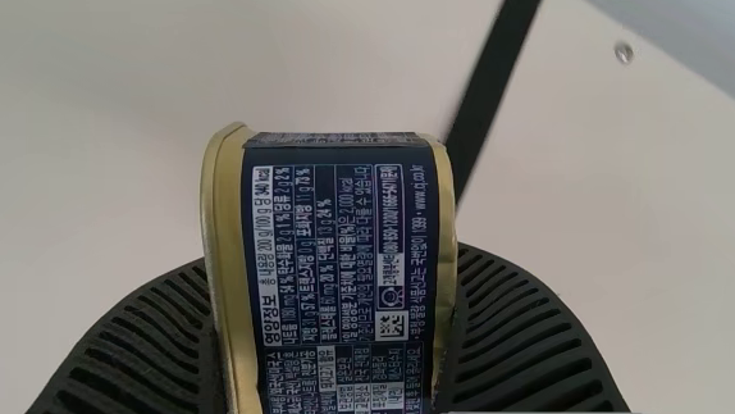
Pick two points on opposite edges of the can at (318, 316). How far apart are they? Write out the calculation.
Real span ~ 4.5 cm
Opposite edges: (215, 322), (450, 310)
Span in pixels = sqrt((450 - 215)**2 + (322 - 310)**2) = 235 px
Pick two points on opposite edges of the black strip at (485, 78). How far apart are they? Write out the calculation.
Real span ~ 2.2 cm
Opposite edges: (473, 74), (505, 86)
Span in pixels = sqrt((505 - 473)**2 + (86 - 74)**2) = 34 px
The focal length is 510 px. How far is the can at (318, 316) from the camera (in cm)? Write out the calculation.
Distance = focal length * real span / span in pixels = 510 * 4.5 / 235 = 9.8 cm
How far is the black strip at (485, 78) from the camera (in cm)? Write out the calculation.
Distance = focal length * real span / span in pixels = 510 * 2.2 / 34 = 33.0 cm
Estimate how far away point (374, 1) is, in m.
0.30
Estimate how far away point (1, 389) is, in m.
0.22
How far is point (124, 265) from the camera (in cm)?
24.1
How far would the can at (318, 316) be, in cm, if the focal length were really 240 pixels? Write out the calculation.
Distance = focal length * real span / span in pixels = 240 * 4.5 / 235 = 4.6 cm
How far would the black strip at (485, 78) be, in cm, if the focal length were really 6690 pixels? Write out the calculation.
Distance = focal length * real span / span in pixels = 6690 * 2.2 / 34 = 432.9 cm
